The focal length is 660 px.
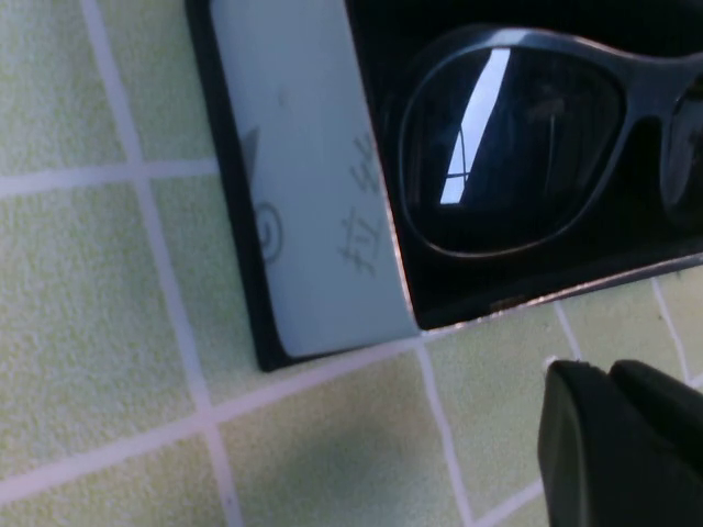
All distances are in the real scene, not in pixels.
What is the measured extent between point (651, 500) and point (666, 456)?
1.2cm

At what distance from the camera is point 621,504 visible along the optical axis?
0.234 feet

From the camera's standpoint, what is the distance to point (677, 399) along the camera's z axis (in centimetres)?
9.6

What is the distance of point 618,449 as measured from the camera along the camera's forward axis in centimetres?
8.3

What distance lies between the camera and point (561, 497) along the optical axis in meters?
0.102

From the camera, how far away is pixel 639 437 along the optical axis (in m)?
0.086

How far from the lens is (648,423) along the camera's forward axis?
0.300 ft

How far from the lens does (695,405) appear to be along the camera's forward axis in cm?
9.4

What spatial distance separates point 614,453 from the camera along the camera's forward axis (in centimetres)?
8.2

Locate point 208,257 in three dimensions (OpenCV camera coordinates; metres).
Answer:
(-0.027, -0.003, 0.129)

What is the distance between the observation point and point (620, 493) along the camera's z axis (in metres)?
0.074

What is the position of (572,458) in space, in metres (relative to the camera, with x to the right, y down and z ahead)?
(0.032, 0.026, 0.094)

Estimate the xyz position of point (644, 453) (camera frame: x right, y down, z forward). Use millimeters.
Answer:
(36, 22, 82)
